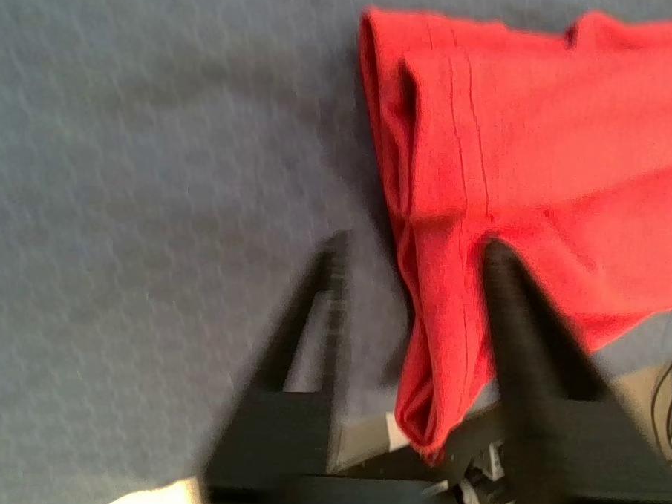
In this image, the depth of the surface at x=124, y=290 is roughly 5 in.
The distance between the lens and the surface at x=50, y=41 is 5 in.
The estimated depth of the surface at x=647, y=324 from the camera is 9 in.
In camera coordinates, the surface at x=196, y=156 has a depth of 5 in.
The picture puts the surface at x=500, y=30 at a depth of 6 in.
